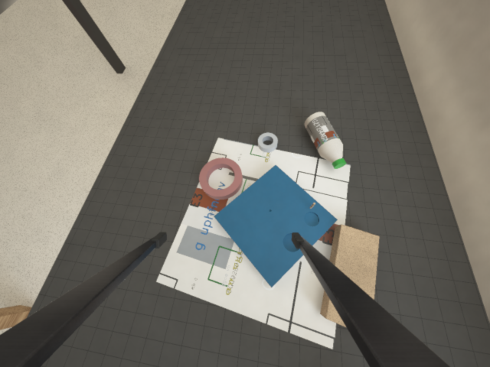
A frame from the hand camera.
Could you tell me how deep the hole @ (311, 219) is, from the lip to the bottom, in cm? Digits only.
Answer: 0.5
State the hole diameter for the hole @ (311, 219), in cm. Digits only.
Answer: 3.4
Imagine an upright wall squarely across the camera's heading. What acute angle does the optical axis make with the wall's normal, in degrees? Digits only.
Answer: 66
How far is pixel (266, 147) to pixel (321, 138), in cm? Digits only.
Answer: 14.5
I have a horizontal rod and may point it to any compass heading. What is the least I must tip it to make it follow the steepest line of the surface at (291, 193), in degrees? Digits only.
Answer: 0
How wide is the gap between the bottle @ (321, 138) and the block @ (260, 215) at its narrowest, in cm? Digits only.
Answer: 9.9
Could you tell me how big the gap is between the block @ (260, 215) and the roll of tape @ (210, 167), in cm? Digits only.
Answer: 1.7
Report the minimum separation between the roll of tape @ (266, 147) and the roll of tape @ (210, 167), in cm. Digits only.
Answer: 8.6
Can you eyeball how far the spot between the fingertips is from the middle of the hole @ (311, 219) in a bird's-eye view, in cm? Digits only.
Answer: 16.4
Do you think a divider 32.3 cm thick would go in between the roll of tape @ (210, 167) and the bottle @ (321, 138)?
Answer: Nope.
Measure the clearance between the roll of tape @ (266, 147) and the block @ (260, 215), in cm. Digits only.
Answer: 5.6
